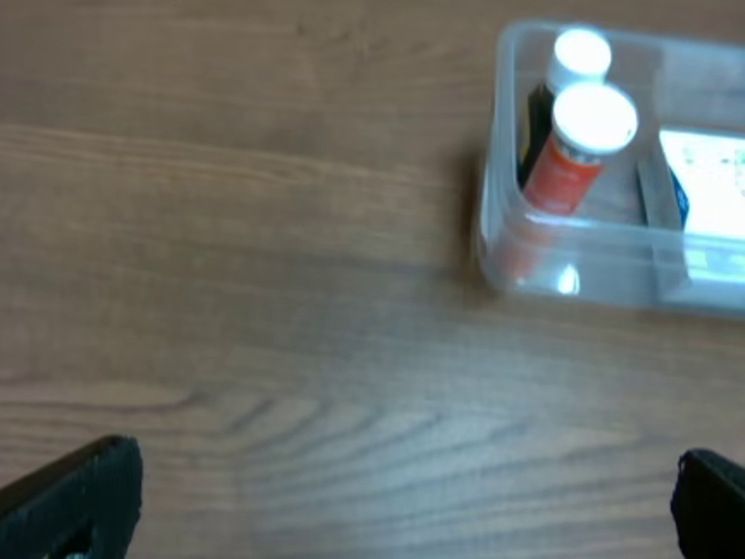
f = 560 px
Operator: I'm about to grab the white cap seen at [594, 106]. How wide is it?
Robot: The white cap seen at [594, 106] is approximately 34 mm in width.
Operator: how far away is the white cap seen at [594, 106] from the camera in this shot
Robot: From the lens, the white cap seen at [594, 106] is about 227 mm away.
